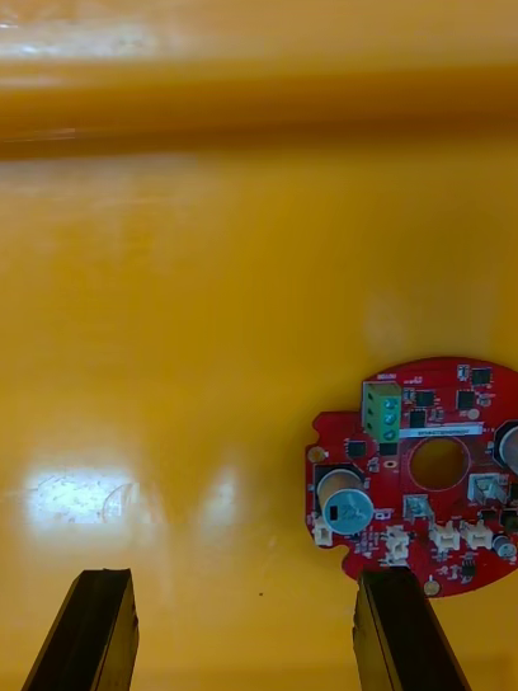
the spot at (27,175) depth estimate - 14.1 cm
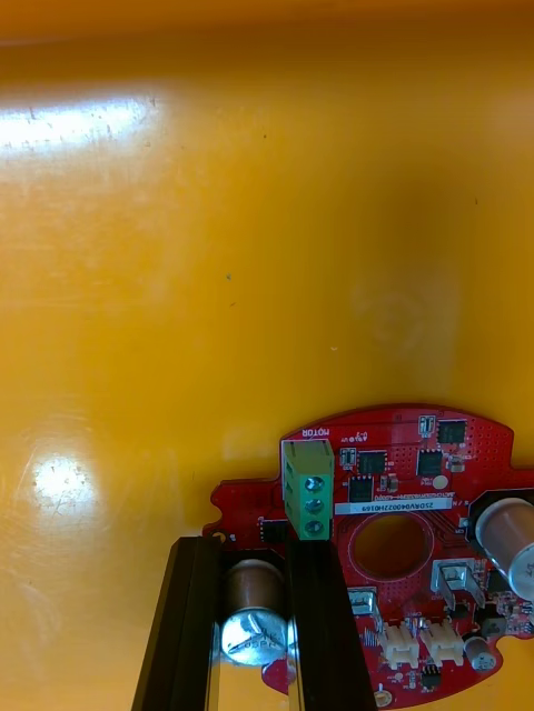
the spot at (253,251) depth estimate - 8.3 cm
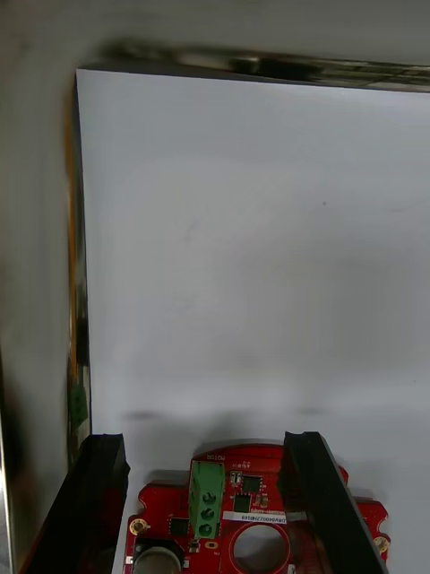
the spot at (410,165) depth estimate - 10.3 cm
